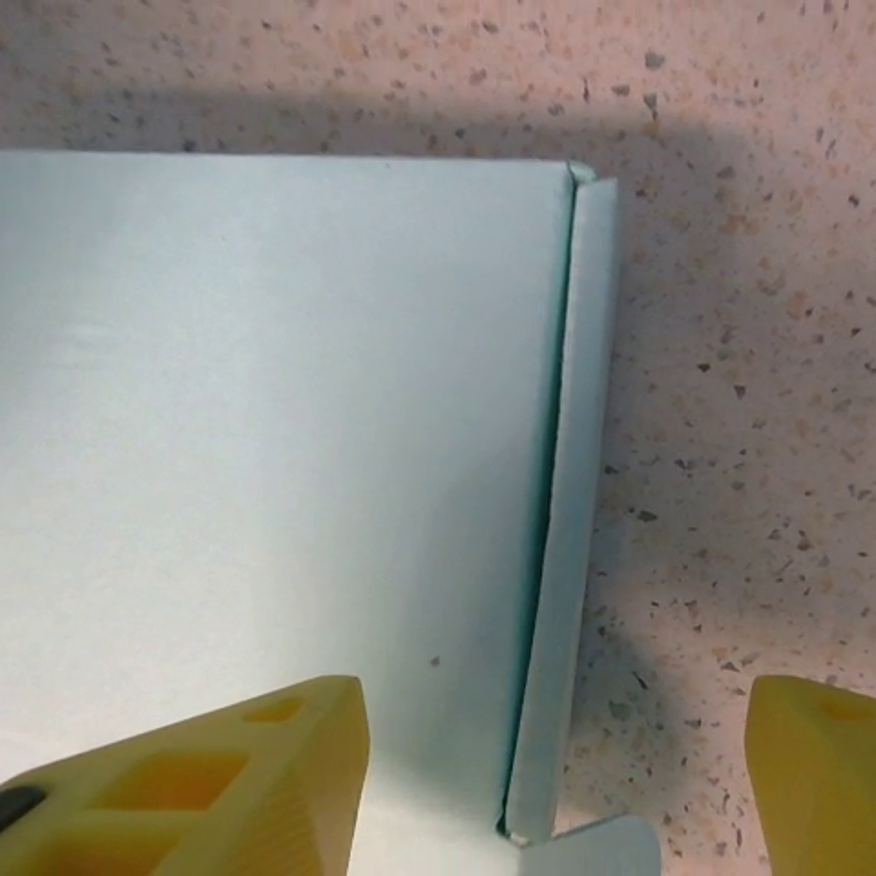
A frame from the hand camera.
the box at [250, 420] ahead of fingertips along the tool axis (centimetres): 3.2
gripper-frame in-plane fingertip move to the box at [250, 420] (centimetres): 4.7 to the left and 2.7 up
